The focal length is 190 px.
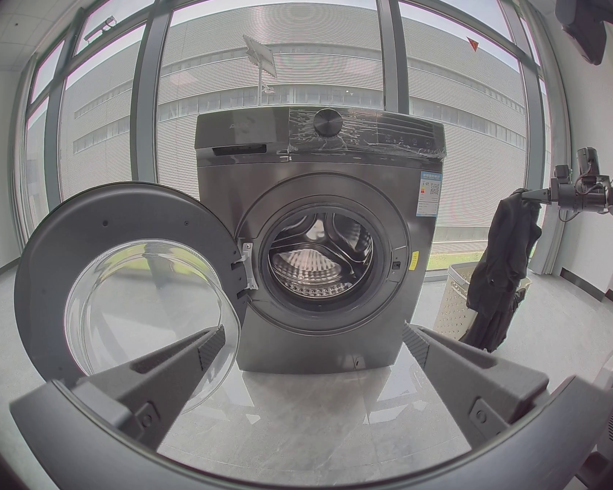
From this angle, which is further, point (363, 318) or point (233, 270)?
point (363, 318)

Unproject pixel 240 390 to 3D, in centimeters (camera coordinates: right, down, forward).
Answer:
(-23.7, 52.8, 56.6)

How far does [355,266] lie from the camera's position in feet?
2.607

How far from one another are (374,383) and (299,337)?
35.7 centimetres

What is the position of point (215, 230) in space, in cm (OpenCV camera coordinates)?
(-17.6, -2.7, 34.6)

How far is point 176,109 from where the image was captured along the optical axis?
2.819 ft

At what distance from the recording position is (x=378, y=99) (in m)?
0.867

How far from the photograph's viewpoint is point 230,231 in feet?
1.424

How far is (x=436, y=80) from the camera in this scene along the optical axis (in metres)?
0.779

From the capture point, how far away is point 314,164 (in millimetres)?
377

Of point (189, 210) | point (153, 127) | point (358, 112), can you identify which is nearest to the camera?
point (189, 210)

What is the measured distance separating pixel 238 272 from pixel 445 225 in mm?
1361

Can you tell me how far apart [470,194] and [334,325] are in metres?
1.348

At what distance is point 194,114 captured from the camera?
2.886ft

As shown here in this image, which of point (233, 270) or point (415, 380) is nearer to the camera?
point (233, 270)

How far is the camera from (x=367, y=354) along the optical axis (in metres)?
0.599

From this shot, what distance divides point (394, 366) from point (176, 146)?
162.6cm
